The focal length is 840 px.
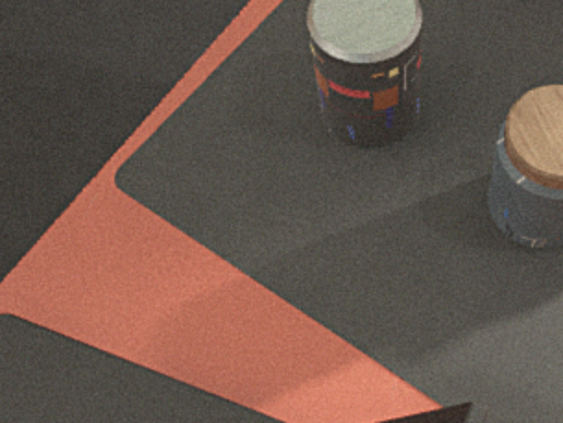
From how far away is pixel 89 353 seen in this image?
0.56 m

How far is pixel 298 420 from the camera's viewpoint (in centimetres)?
53.7

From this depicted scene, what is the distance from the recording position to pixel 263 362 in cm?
55.8

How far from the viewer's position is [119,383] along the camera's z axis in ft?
1.81

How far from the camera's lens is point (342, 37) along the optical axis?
53.5 centimetres
